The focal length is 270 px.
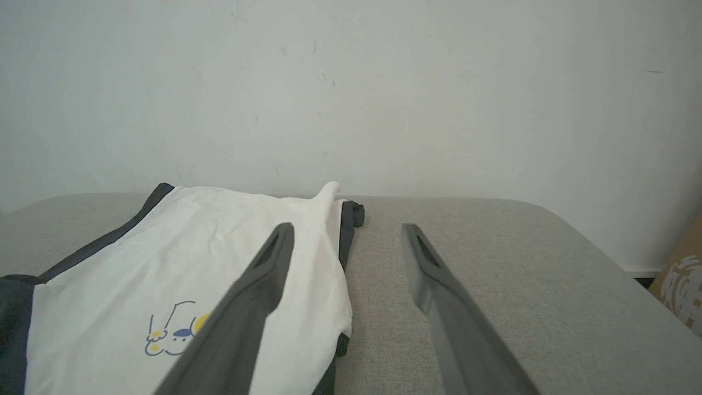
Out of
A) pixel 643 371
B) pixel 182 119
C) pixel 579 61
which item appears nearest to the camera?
pixel 643 371

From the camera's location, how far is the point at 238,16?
0.523 meters

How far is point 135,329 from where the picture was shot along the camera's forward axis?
242 millimetres

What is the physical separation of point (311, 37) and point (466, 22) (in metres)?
0.297

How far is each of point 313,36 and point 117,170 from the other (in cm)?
62.9

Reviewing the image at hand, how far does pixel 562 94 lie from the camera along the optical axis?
534 millimetres

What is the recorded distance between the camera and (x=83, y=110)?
0.634 m

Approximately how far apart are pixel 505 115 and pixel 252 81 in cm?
54.5

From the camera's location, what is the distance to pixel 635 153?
0.569m

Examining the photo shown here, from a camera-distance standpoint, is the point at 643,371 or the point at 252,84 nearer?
the point at 643,371

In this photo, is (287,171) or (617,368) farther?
(287,171)

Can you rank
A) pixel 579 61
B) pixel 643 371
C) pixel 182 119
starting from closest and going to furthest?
pixel 643 371, pixel 579 61, pixel 182 119

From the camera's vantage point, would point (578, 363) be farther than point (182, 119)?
No

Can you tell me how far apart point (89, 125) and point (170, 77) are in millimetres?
281

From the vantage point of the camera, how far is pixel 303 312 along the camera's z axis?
22.4cm

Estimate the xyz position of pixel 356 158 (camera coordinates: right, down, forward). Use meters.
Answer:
(0.017, -0.088, 0.636)

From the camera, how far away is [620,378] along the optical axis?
20.8 cm

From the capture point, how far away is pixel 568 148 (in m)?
0.582

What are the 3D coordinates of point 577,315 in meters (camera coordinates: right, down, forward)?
(0.230, 0.120, 0.262)

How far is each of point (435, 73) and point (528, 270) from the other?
0.404m

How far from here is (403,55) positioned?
1.743ft

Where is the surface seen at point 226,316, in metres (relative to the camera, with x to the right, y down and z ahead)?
(-0.031, 0.030, 0.067)

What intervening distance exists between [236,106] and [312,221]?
1.282 feet
